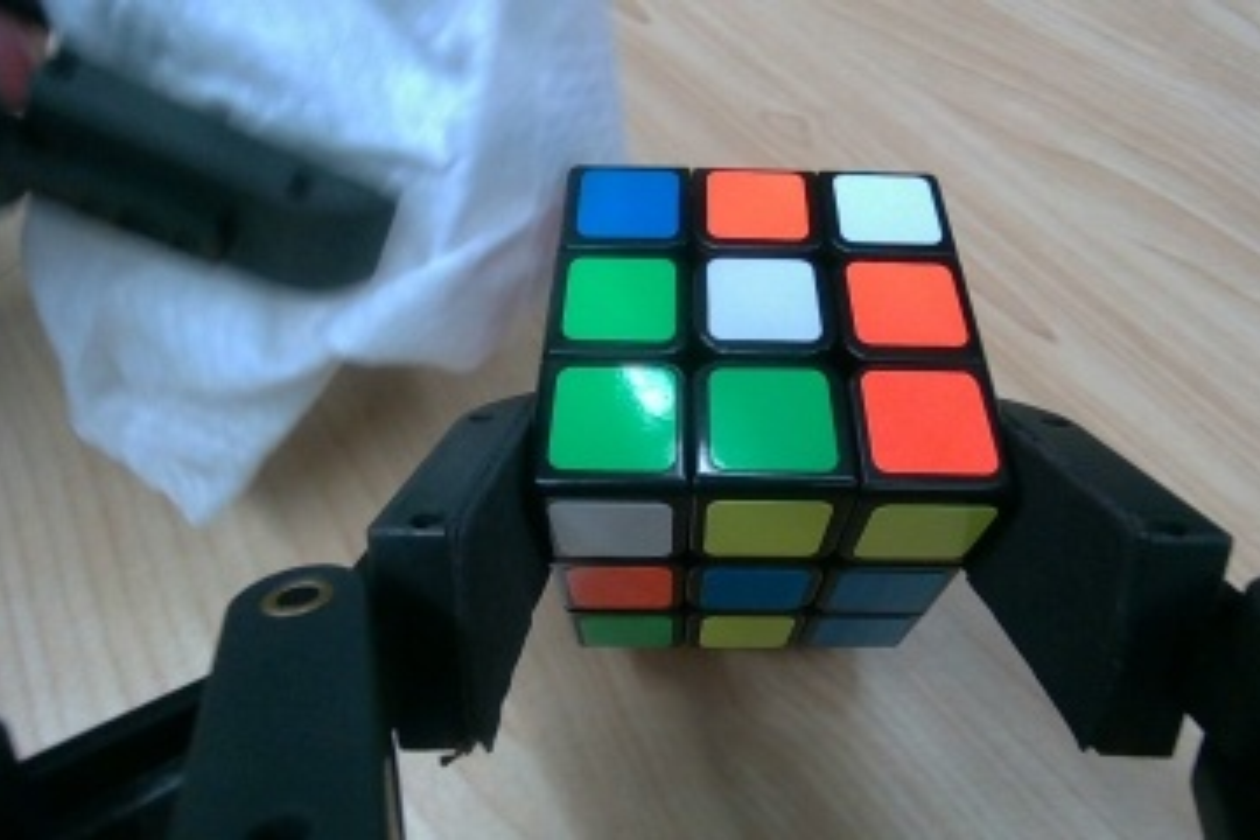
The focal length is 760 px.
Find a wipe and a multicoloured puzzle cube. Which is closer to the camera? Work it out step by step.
Wipe: at (449, 96), depth ≈ 10.1 cm
Multicoloured puzzle cube: at (771, 470), depth ≈ 7.4 cm
Compare the depths: 7.4 < 10.1
Closer to the camera: multicoloured puzzle cube
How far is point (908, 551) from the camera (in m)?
0.084
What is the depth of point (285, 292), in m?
0.107
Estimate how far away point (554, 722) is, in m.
0.139
